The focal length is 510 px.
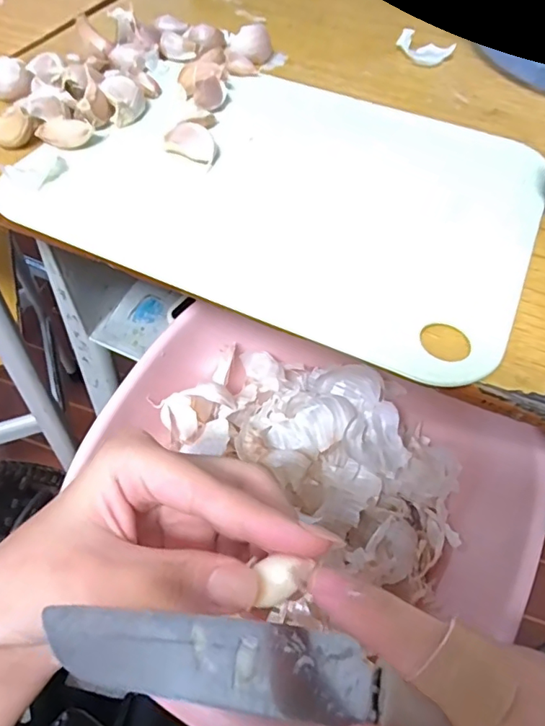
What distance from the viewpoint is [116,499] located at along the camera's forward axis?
0.562ft

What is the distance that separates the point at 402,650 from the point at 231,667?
42mm

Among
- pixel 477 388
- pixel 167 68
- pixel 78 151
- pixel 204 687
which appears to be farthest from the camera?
pixel 167 68

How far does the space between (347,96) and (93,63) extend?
161 mm

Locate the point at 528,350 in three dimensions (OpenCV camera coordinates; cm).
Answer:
(10.2, -0.5, 20.3)

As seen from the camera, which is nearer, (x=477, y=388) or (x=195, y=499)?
(x=195, y=499)

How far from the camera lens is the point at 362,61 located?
1.172 ft

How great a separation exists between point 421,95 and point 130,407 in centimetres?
26.7

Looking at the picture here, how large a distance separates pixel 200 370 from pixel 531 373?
0.184 m

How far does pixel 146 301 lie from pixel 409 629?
1.117ft

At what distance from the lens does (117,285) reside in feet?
1.305

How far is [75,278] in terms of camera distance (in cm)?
35.1

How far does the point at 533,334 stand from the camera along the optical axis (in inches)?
8.20

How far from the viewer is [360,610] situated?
0.130 metres

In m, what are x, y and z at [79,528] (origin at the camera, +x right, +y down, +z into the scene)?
(-0.063, 0.054, 0.166)

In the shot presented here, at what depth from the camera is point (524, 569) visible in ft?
0.738

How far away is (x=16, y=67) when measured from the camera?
0.296 meters

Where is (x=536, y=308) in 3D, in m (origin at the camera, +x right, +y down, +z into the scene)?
(0.113, -0.023, 0.218)

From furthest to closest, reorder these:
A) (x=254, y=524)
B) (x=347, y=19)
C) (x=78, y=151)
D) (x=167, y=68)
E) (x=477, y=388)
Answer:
(x=347, y=19) > (x=167, y=68) > (x=78, y=151) > (x=477, y=388) > (x=254, y=524)

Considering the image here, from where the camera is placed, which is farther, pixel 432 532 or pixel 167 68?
pixel 167 68

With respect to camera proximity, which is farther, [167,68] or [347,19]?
[347,19]

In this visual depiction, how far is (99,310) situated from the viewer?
0.392m

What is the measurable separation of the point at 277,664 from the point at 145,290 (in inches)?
13.32
